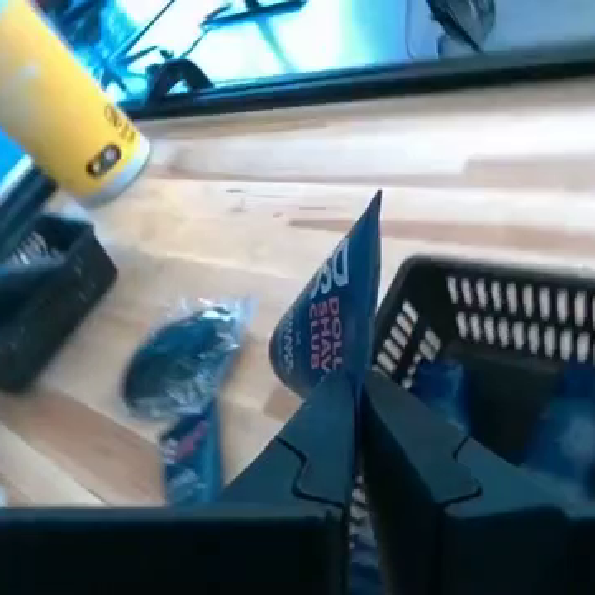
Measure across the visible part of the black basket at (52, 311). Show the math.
True span ≈ 14.7 cm
Opposite edges: (11, 390), (87, 223)
Span in pixels = √((87 - 11)² + (390 - 223)²) = 183 px
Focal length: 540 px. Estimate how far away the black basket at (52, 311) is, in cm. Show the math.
Distance from the camera = focal length × true span / span in pixels = 540 × 14.7 / 183 = 43.4 cm
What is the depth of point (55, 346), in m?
0.440
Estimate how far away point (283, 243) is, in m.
0.392
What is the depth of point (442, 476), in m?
0.063
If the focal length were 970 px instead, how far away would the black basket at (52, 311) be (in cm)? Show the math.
Distance from the camera = focal length × true span / span in pixels = 970 × 14.7 / 183 = 77.9 cm
